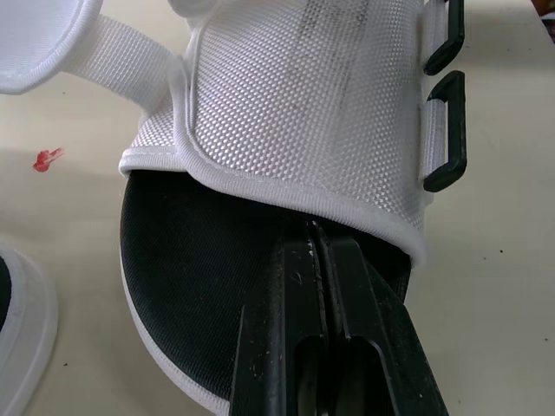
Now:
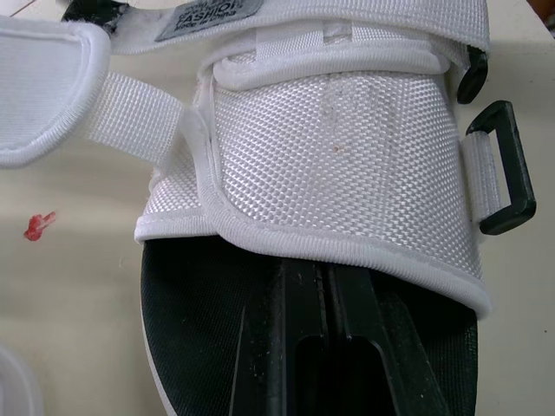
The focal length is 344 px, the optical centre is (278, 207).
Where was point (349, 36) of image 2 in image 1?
out of view
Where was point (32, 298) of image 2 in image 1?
[43, 221]
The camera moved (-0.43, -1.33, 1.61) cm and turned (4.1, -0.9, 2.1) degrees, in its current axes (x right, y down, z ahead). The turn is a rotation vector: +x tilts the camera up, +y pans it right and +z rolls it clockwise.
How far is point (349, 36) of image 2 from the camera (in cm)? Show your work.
Match in image 1: out of view, so can't triangulate
Depth ~ 9.5 cm
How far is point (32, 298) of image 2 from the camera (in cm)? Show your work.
Match in image 1: (43, 221)
Lens distortion: small
Corrected for the turn = (43, 221) rotated by (-4.1, 0.9, -2.1) degrees = (50, 254)
Parallax in y = 254 - 298 = -44 px
Pixels from centre = 254 - 207 = 47 px
Depth = (focal length * move down - pixels from centre * move ahead) / parallax = (344 * (-1.33) - 47 * 1.61) / (-44) = (-457.52 - 75.67) / (-44) = -533.19 / (-44) = 12.1 cm
